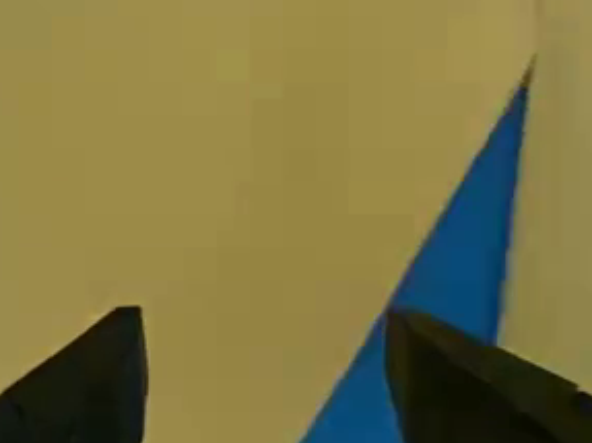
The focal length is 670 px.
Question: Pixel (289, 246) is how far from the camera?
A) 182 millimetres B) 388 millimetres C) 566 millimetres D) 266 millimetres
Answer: A) 182 millimetres

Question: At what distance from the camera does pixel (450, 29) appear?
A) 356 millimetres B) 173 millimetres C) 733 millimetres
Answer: B) 173 millimetres

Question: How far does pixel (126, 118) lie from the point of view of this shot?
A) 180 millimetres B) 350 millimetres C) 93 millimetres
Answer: A) 180 millimetres

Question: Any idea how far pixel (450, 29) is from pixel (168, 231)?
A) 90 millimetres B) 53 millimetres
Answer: A) 90 millimetres

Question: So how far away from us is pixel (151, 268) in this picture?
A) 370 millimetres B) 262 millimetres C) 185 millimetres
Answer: C) 185 millimetres

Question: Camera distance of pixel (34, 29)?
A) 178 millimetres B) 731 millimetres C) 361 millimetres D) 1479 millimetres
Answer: A) 178 millimetres

